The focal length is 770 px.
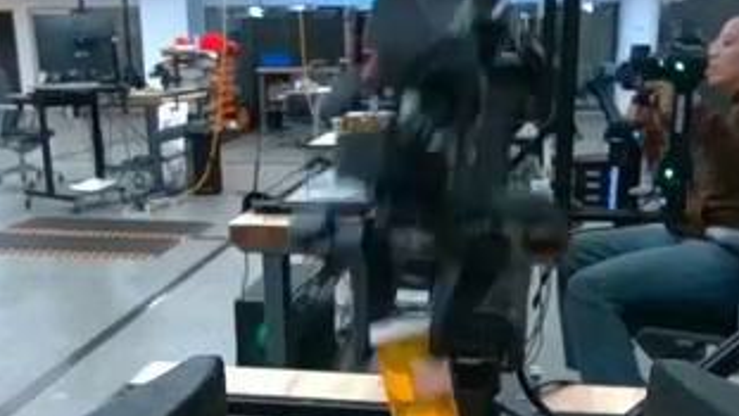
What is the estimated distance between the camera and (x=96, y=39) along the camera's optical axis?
207.72 inches

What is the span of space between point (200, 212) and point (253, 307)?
10.316 feet

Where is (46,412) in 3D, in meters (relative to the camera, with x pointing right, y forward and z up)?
(-1.093, 2.569, -0.692)

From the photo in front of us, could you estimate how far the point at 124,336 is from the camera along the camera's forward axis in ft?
10.604

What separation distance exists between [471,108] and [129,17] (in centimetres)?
520.8

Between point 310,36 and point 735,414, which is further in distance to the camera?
point 310,36

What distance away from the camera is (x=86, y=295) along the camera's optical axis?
12.315 feet

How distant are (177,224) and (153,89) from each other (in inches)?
38.47

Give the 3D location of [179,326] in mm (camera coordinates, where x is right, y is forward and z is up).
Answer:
(-821, 3316, -517)

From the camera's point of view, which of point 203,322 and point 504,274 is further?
point 203,322

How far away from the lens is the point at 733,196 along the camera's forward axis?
1.668 meters

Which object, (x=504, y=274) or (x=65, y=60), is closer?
(x=504, y=274)

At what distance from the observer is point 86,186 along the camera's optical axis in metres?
5.391

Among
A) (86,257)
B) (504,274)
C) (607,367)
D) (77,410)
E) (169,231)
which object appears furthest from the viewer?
(169,231)

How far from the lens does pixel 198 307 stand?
3547 millimetres

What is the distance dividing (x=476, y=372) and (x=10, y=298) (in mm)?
3542

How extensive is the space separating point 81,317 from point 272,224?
6.765 feet

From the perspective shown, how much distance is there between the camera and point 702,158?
5.579 feet

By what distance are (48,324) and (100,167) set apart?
2.348 m

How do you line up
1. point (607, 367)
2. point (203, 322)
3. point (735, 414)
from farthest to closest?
1. point (203, 322)
2. point (607, 367)
3. point (735, 414)

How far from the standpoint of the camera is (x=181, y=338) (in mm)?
3193

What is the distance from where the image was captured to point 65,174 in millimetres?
5675

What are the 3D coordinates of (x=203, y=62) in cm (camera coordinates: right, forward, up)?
(-111.5, 526.9, 96.5)
